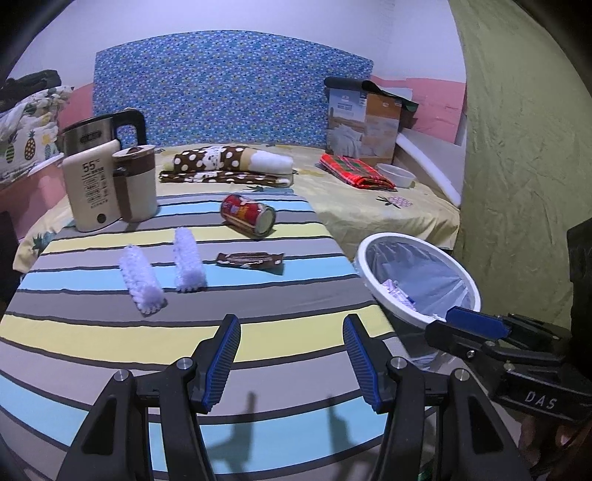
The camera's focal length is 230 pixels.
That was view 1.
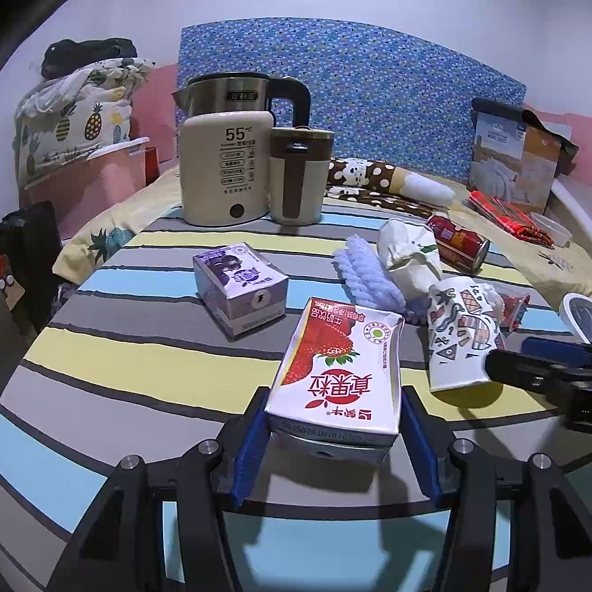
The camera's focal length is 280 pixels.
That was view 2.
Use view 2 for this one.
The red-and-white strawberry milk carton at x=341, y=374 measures 5.0 cm across.
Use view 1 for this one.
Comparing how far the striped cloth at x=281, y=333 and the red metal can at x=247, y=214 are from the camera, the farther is the red metal can.
